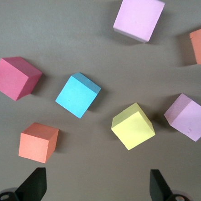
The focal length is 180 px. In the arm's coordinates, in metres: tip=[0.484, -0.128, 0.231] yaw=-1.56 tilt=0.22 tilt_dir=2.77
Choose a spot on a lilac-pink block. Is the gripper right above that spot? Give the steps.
Lilac-pink block: at (190, 116)
Where the gripper would land: (113, 108)
Gap right in the image ≈ 0.145 m
Gap up in the image ≈ 0.000 m
Image right, in the arm's axes = (cos(yaw), sin(yaw)) = (cos(-1.56), sin(-1.56)) = (0.011, -1.000)
Image up, in the arm's axes = (-sin(yaw), cos(yaw)) = (1.000, 0.011)
Move = gap right · image right + gap up · image up = 0.145 · (0.011, -1.000) + 0.000 · (1.000, 0.011) = (0.002, -0.145) m
Target = tip + move = (0.484, -0.128) + (0.002, -0.145) = (0.486, -0.273) m
Distance to move = √(0.002² + (-0.145)²) = 0.145 m
Lined up (within 0.02 m)? 0.145 ≥ 0.02, so no
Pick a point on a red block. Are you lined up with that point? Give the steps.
Red block: at (14, 77)
Where the gripper would land: (113, 108)
Gap right in the image ≈ -0.181 m
Gap up in the image ≈ 0.077 m
Image right, in the arm's axes = (cos(yaw), sin(yaw)) = (cos(-1.56), sin(-1.56)) = (0.011, -1.000)
Image up, in the arm's axes = (-sin(yaw), cos(yaw)) = (1.000, 0.011)
Move = gap right · image right + gap up · image up = -0.181 · (0.011, -1.000) + 0.077 · (1.000, 0.011) = (0.075, 0.182) m
Target = tip + move = (0.484, -0.128) + (0.075, 0.182) = (0.559, 0.054) m
Distance to move = √(0.075² + 0.182²) = 0.197 m
Lined up (within 0.02 m)? 0.197 ≥ 0.02, so no
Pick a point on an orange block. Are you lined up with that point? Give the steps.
Orange block: at (38, 142)
Where the gripper would land: (113, 108)
Gap right in the image ≈ -0.157 m
Gap up in the image ≈ -0.060 m
Image right, in the arm's axes = (cos(yaw), sin(yaw)) = (cos(-1.56), sin(-1.56)) = (0.011, -1.000)
Image up, in the arm's axes = (-sin(yaw), cos(yaw)) = (1.000, 0.011)
Move = gap right · image right + gap up · image up = -0.157 · (0.011, -1.000) + (-0.060) · (1.000, 0.011) = (-0.062, 0.156) m
Target = tip + move = (0.484, -0.128) + (-0.062, 0.156) = (0.422, 0.028) m
Distance to move = √((-0.062)² + 0.156²) = 0.168 m
Lined up (within 0.02 m)? 0.168 ≥ 0.02, so no
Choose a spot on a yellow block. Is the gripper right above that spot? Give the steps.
Yellow block: at (133, 126)
Where the gripper would land: (113, 108)
Gap right in the image ≈ 0.041 m
Gap up in the image ≈ -0.018 m
Image right, in the arm's axes = (cos(yaw), sin(yaw)) = (cos(-1.56), sin(-1.56)) = (0.011, -1.000)
Image up, in the arm's axes = (-sin(yaw), cos(yaw)) = (1.000, 0.011)
Move = gap right · image right + gap up · image up = 0.041 · (0.011, -1.000) + (-0.018) · (1.000, 0.011) = (-0.018, -0.041) m
Target = tip + move = (0.484, -0.128) + (-0.018, -0.041) = (0.466, -0.169) m
Distance to move = √((-0.018)² + (-0.041)²) = 0.045 m
Lined up (within 0.02 m)? 0.045 ≥ 0.02, so no
